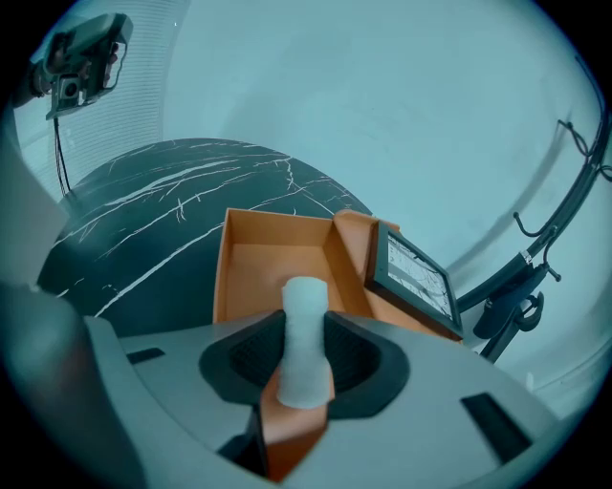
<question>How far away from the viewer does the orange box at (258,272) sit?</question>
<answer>It's about 0.161 m away.</answer>
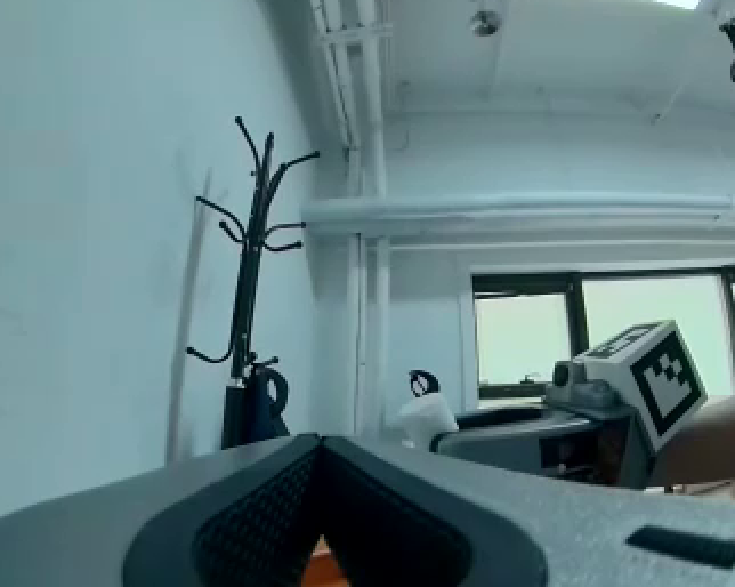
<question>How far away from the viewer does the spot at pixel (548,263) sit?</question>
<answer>It's about 2.588 m away.</answer>
